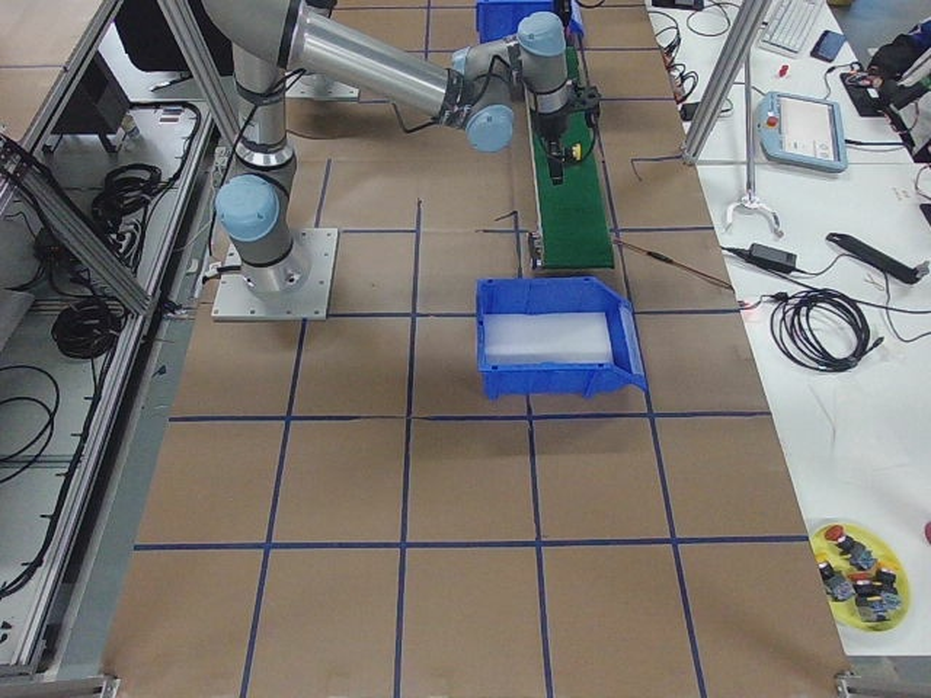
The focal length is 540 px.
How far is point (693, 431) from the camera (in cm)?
103.9
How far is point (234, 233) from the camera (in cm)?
104.3
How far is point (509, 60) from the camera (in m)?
0.905
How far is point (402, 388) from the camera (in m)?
1.088
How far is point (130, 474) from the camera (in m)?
1.823
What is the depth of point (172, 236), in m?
2.174
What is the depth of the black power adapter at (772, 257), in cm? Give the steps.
Physical size ≈ 11.9 cm
Edges: (748, 251), (796, 263)
Size in pixels = √((796 − 748)² + (263 − 251)²) = 49 px
Distance from the camera = focal length × physical size / size in pixels = 540 × 11.9 / 49 = 131.1 cm
